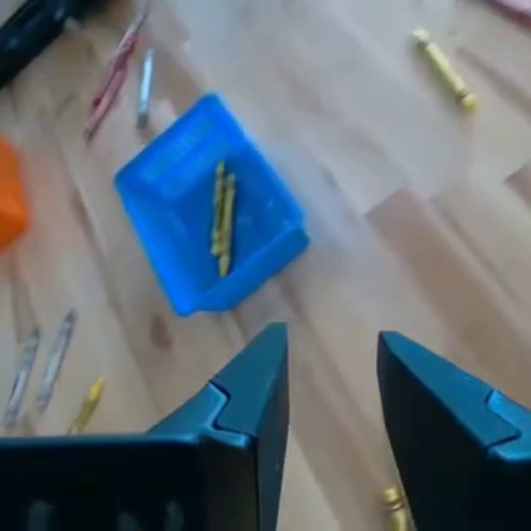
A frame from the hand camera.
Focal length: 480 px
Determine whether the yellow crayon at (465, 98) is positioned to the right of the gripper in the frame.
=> Yes.
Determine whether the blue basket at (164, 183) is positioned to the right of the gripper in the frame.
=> No.
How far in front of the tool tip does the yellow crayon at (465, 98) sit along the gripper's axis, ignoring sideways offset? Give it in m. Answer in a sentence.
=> That'd be 0.289 m.
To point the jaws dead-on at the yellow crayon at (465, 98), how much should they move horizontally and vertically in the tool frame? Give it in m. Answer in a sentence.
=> It's 0.116 m to the right and 0.048 m up.
